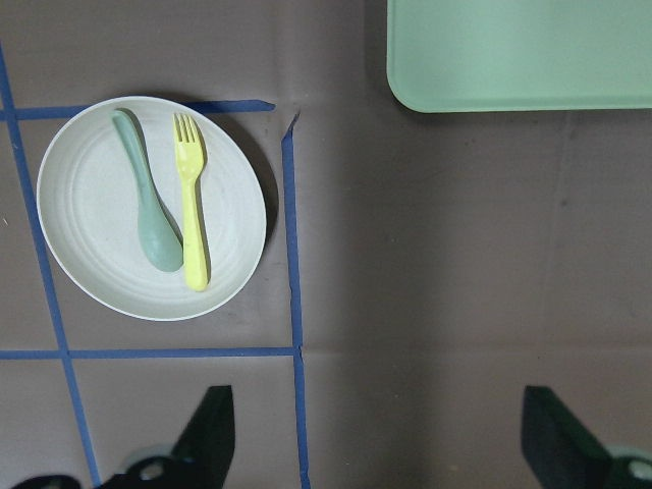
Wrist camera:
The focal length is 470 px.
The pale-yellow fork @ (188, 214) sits 41.7 cm from the camera.
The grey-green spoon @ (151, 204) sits 41.8 cm from the camera.
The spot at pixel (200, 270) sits 42.9 cm from the camera.
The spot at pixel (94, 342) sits 47.3 cm from the camera.
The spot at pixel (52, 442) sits 51.0 cm from the camera.
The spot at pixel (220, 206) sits 42.3 cm from the camera.
